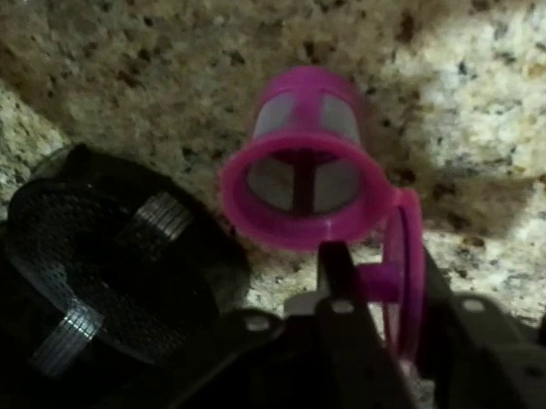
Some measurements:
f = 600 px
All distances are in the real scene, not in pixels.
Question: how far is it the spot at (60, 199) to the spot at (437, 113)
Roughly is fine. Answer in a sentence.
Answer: Taking depth into account, the spot at (60, 199) and the spot at (437, 113) are 16 cm apart.

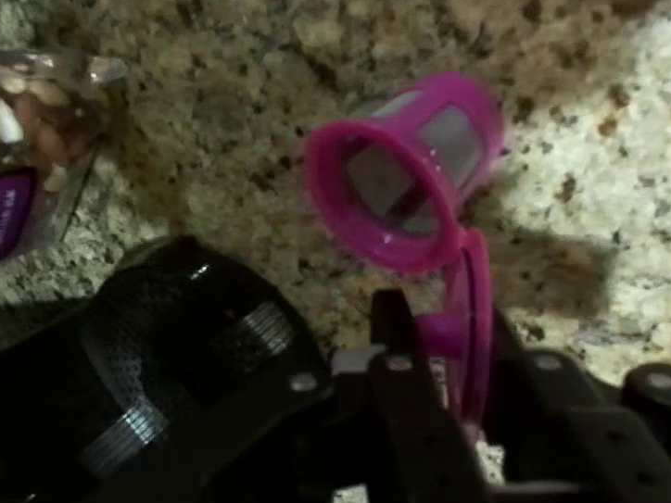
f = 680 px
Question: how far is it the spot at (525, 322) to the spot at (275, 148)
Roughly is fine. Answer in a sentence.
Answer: Taking depth into account, the spot at (525, 322) and the spot at (275, 148) are 11 cm apart.

